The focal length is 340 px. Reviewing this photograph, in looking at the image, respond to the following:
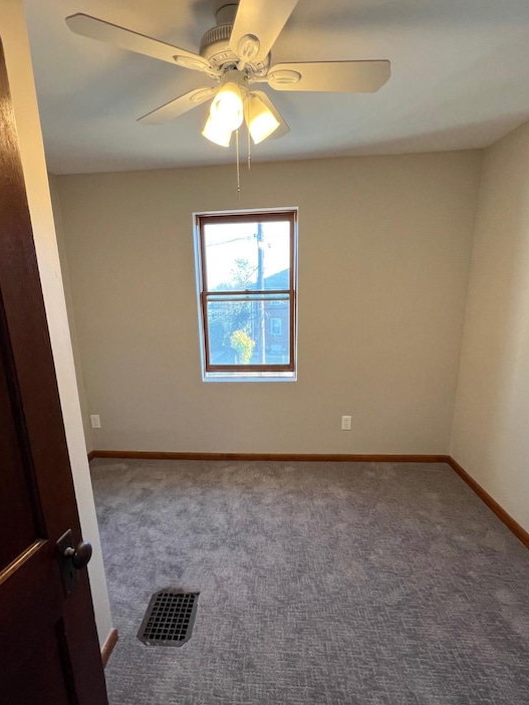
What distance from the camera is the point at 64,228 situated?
2754 millimetres

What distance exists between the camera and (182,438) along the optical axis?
3035 millimetres

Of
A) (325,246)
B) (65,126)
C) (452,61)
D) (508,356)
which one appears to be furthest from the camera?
(325,246)

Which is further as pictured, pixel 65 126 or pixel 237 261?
pixel 237 261

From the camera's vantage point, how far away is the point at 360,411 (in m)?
2.90

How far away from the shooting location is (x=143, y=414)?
301 cm

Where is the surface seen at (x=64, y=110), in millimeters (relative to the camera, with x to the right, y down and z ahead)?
(-996, -1190, 1720)

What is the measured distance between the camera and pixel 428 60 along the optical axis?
4.90 ft

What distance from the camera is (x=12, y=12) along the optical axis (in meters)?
0.99

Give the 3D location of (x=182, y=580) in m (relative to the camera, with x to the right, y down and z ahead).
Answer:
(-0.44, 1.23, 1.73)

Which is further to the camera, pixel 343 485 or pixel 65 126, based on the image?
pixel 343 485

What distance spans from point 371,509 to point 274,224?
2259 millimetres

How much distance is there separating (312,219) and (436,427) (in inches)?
78.2

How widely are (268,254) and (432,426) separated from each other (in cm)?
199

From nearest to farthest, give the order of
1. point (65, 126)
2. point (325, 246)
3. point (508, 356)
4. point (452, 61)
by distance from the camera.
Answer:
point (452, 61) < point (65, 126) < point (508, 356) < point (325, 246)

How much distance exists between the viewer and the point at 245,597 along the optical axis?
164cm

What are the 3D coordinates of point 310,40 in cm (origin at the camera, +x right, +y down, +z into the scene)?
(17, -115, 134)

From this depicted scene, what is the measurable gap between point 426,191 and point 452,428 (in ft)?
6.16

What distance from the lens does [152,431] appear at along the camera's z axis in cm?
304

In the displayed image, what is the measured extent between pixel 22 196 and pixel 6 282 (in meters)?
0.20

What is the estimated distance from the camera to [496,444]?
2345 millimetres

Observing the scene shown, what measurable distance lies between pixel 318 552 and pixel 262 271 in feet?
6.78
